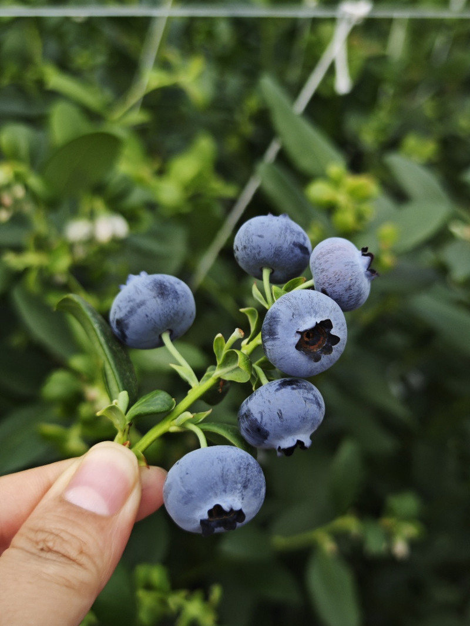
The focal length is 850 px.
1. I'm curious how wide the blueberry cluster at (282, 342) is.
Somewhere near 5.6 cm.
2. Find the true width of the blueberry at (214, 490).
About 1.7 cm across.
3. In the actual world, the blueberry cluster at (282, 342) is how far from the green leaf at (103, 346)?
roughly 3.9 cm
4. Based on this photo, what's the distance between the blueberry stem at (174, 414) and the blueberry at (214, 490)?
Straight line: 1.9 cm.
